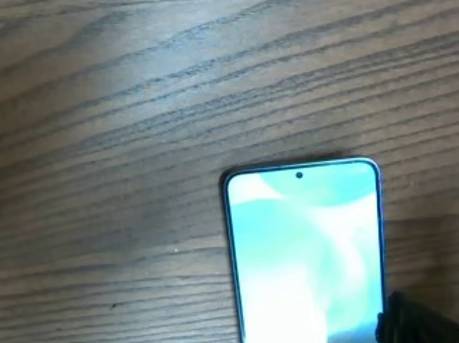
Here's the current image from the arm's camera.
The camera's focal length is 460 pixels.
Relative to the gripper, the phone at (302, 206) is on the right.
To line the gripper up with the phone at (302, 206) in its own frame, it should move 6.9 cm to the right and 5.6 cm down.
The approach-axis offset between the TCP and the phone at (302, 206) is 13.2 cm.
